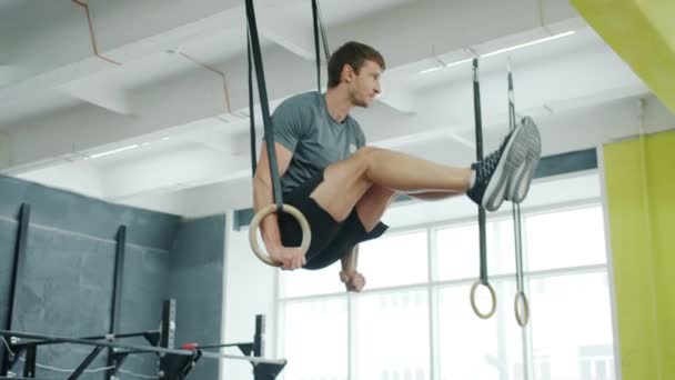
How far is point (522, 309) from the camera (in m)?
4.789
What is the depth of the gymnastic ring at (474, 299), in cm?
443.8
